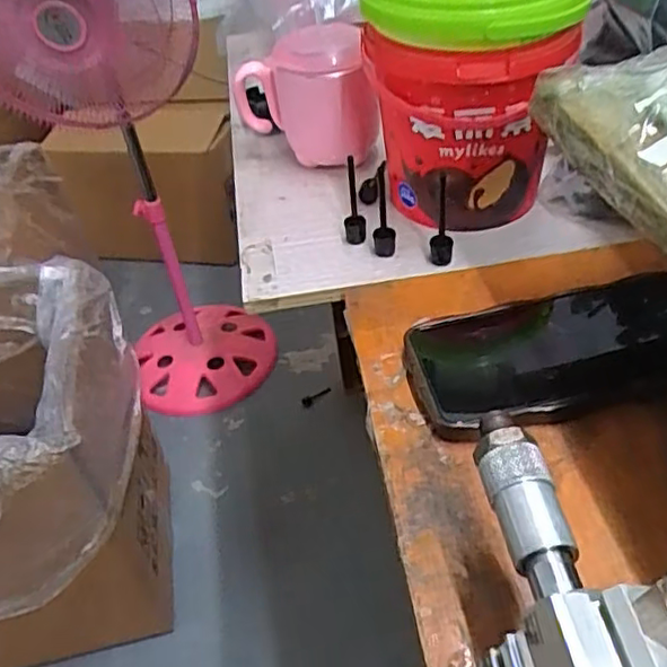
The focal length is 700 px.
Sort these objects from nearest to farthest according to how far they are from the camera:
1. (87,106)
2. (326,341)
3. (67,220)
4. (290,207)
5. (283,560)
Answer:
(290,207) → (87,106) → (283,560) → (67,220) → (326,341)

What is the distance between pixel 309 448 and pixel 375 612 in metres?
0.311

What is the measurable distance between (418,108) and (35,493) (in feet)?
1.761

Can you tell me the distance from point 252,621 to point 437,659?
0.891 m

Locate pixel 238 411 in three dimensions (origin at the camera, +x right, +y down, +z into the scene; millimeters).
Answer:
(-182, 149, 1347)

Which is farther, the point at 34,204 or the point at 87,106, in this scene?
the point at 34,204

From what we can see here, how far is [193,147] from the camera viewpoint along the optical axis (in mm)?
1450

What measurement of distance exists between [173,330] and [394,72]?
3.699ft

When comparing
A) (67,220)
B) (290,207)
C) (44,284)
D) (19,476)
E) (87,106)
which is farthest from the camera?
(67,220)

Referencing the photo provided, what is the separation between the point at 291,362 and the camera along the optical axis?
56.42 inches

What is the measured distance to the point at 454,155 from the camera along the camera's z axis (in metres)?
0.436

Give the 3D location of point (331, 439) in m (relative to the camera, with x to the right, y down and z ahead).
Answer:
(-0.004, 0.192, 1.267)

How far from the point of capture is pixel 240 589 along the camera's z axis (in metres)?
1.124

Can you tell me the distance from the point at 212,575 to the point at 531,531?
1006 millimetres

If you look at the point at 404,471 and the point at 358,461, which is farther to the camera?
the point at 358,461

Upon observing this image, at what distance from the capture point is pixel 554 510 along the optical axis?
0.233 m

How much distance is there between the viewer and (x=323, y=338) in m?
1.439

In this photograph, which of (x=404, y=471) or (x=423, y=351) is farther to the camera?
(x=423, y=351)

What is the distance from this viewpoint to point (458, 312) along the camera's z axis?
0.402 m

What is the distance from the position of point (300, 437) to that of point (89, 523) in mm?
548

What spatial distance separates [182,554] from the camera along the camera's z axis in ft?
3.809

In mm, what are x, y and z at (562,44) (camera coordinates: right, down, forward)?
(134, -169, 402)

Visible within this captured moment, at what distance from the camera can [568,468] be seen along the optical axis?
0.327 meters
